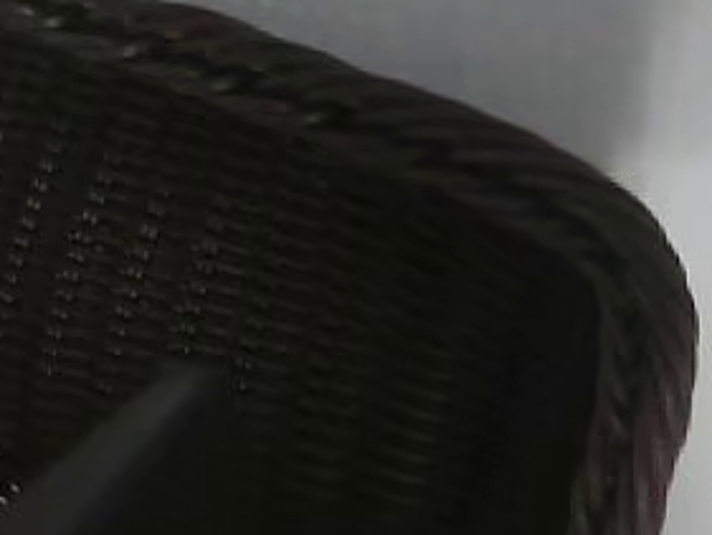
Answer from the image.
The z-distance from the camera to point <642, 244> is 20.4 centimetres.
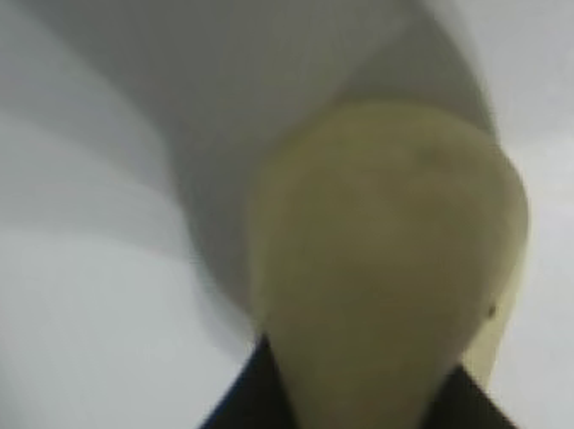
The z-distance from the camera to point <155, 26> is 11.9 centimetres.
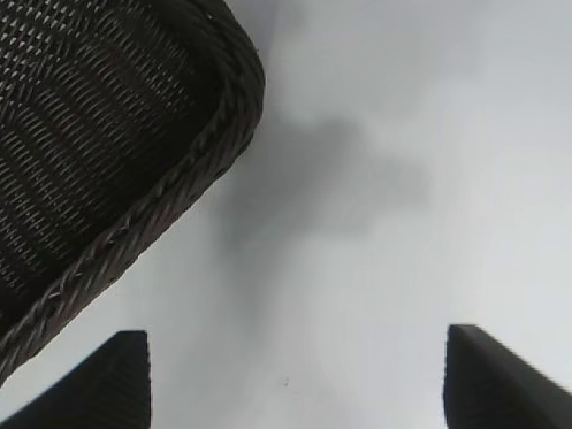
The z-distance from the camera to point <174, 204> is 24.5 centimetres.
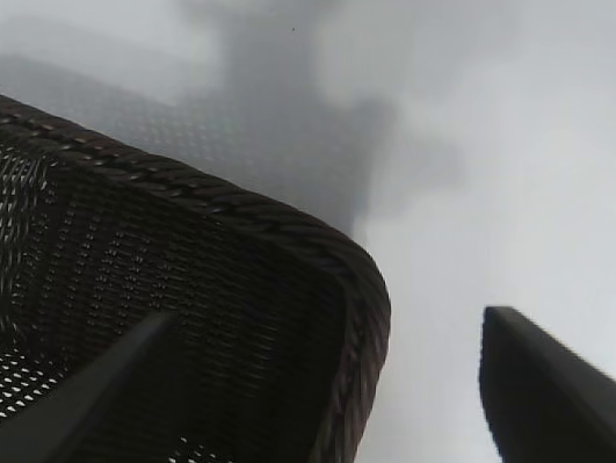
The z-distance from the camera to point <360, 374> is 20.9 centimetres.
